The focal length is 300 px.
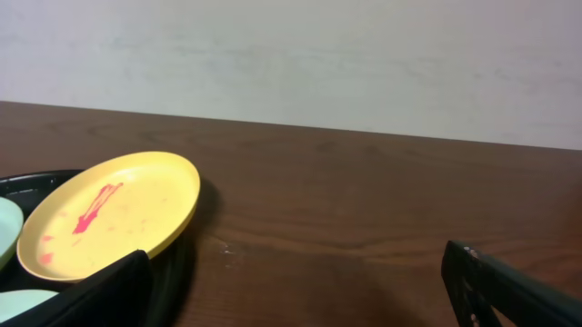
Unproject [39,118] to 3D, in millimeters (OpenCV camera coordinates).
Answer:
(-499, -88, 586)

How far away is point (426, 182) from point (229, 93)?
40.4 cm

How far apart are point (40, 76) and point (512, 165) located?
3.177ft

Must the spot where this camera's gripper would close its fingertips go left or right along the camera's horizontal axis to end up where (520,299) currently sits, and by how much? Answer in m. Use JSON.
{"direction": "right", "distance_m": 0.051}

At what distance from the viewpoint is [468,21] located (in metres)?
0.51

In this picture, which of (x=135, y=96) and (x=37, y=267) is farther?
(x=135, y=96)

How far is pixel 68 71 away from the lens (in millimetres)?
611

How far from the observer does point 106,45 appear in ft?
1.88

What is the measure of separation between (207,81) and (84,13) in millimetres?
255

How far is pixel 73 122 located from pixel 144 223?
404 mm

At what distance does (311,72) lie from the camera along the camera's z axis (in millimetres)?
575

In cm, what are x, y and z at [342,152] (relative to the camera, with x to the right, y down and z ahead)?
(10.0, -1.9, 54.6)

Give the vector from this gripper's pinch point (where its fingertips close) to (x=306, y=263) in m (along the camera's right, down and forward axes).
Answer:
(0.020, 0.073, 0.219)

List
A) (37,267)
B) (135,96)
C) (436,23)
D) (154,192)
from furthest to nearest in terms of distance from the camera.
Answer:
(135,96) > (436,23) > (154,192) > (37,267)

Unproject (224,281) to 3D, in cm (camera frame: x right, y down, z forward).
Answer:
(-6.3, 11.7, 28.9)

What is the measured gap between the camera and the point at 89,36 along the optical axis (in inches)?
22.41

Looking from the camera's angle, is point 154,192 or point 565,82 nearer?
point 154,192

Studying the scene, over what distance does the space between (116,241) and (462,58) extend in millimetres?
618

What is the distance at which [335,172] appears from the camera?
48.2 centimetres

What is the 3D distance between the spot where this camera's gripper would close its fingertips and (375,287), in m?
0.23

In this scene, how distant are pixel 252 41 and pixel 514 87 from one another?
1.658 feet

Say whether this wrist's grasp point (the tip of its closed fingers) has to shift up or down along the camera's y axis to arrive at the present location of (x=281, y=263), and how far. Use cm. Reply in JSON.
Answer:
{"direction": "down", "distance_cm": 7.3}

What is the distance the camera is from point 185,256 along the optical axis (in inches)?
12.05

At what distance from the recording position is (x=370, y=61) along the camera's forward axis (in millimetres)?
557

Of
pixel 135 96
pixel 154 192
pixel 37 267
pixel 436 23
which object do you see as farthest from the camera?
pixel 135 96

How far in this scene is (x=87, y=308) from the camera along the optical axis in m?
0.07

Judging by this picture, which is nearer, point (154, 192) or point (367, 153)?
point (154, 192)
